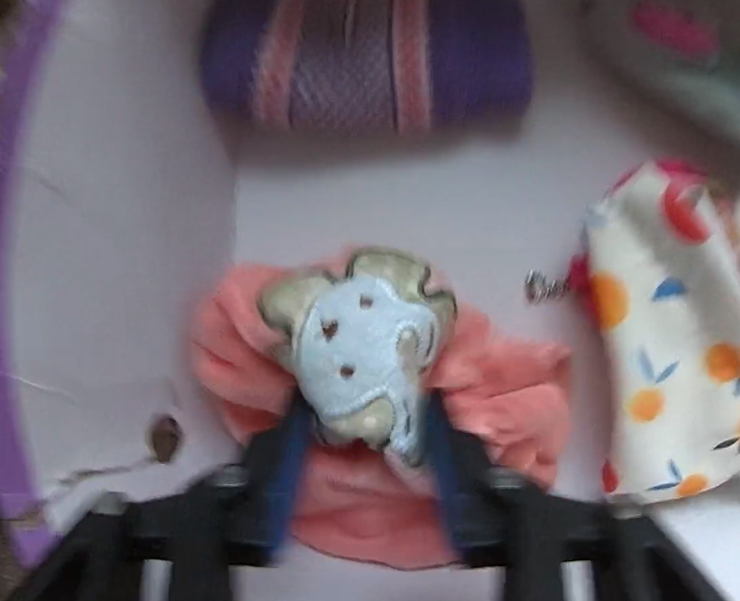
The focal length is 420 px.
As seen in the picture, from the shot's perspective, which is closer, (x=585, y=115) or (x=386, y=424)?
(x=386, y=424)

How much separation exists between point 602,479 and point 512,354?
0.243 ft

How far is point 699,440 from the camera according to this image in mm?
102

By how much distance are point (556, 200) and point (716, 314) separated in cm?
7.1

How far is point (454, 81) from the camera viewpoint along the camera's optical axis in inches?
5.11

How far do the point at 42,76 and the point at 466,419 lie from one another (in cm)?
14.9

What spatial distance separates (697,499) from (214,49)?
10.32 inches

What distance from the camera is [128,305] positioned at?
0.116 m

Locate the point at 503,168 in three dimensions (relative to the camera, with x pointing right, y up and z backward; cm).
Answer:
(4.9, 4.8, -14.1)

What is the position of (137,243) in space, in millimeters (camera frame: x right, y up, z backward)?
(-74, 18, -117)

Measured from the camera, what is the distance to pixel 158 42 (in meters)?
0.107

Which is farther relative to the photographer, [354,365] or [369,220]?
[369,220]

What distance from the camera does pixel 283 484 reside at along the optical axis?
79 mm

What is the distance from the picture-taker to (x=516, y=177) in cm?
14.0

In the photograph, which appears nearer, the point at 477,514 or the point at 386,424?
the point at 477,514

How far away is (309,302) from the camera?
11.0 cm

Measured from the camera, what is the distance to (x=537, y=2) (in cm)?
13.0
